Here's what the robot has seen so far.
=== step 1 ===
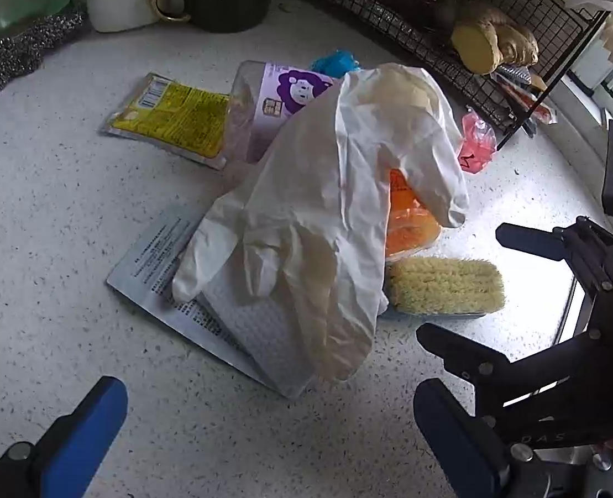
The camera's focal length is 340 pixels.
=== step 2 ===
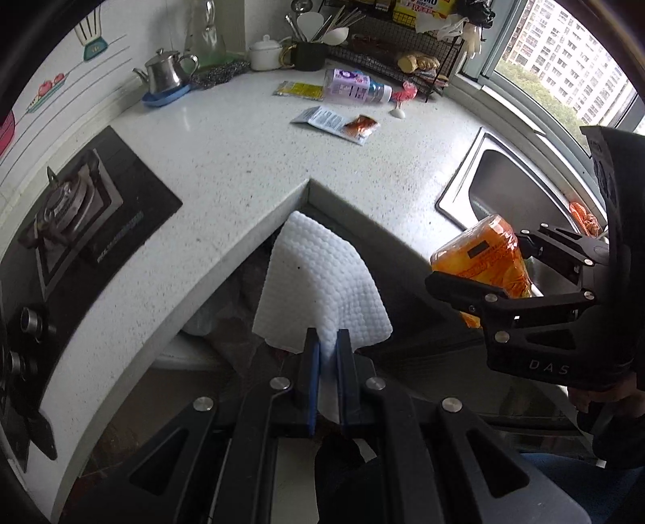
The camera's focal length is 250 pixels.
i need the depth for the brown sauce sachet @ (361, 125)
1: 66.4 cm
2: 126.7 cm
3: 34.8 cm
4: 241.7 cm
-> 3: 34.8 cm
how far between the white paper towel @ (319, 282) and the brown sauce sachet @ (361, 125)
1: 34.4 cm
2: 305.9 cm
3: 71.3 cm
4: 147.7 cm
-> 1: 34.4 cm
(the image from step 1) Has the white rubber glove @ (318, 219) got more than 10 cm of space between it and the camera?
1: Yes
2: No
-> 1: Yes
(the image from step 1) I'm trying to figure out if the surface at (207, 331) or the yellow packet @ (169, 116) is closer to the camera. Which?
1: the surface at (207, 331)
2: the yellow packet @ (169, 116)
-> 1: the surface at (207, 331)
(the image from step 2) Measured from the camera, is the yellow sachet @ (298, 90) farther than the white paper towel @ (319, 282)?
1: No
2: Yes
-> 2: Yes
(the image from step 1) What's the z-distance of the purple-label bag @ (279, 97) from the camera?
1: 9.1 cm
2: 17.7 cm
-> 2: 17.7 cm
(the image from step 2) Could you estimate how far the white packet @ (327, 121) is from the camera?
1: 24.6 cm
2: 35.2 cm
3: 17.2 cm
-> 2: 35.2 cm
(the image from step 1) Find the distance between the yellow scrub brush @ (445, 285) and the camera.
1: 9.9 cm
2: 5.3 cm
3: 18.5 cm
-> 3: 18.5 cm
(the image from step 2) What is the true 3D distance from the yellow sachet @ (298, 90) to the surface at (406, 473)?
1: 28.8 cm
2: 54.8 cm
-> 2: 54.8 cm
